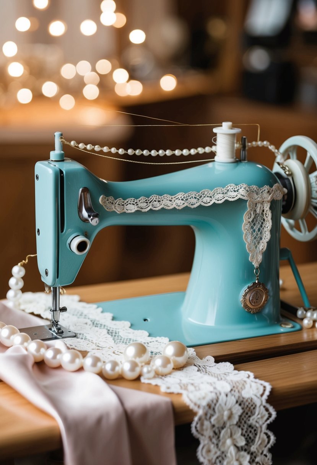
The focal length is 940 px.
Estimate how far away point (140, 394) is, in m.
0.981
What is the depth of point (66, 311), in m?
1.188
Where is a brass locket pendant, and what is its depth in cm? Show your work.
Location: (255, 295)
Edges: (251, 312), (259, 270)
Apparent size = √((259 − 251)² + (312 − 270)²) = 43 px
Actual size ≈ 5.3 cm
Depth = focal length × actual size / apparent size = 940 × 5.3 / 43 = 115.9 cm
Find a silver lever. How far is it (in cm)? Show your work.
Location: (86, 208)
Edges: (81, 187), (93, 225)
Apparent size = √((93 − 81)² + (225 − 187)²) = 40 px
Actual size ≈ 4.4 cm
Depth = focal length × actual size / apparent size = 940 × 4.4 / 40 = 103.4 cm
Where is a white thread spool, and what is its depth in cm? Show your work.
Location: (226, 142)
Edges: (225, 163), (226, 121)
Apparent size = √((226 − 225)² + (163 − 121)²) = 42 px
Actual size ≈ 5.1 cm
Depth = focal length × actual size / apparent size = 940 × 5.1 / 42 = 114.1 cm
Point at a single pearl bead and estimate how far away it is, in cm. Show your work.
Location: (176, 353)
Edges: (169, 342), (183, 365)
Apparent size = √((183 − 169)² + (365 − 342)²) = 27 px
Actual size ≈ 3.0 cm
Depth = focal length × actual size / apparent size = 940 × 3.0 / 27 = 104.4 cm
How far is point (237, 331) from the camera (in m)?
1.136
